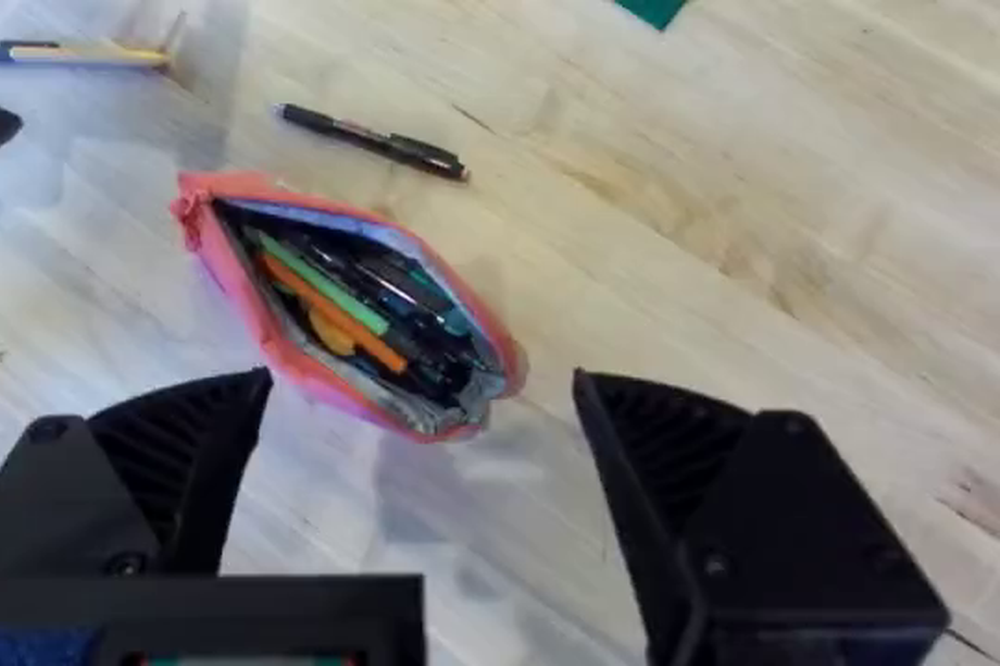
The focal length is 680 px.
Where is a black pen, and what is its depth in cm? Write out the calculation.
Pixel: (410, 150)
Opposite edges: (279, 105), (470, 172)
Apparent span = √((470 - 279)² + (172 - 105)²) = 202 px
True span ≈ 13.5 cm
Depth = focal length · true span / apparent span = 680 · 13.5 / 202 = 45.4 cm
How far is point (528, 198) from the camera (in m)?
0.433
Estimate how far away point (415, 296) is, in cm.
40.3
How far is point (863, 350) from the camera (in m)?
0.400
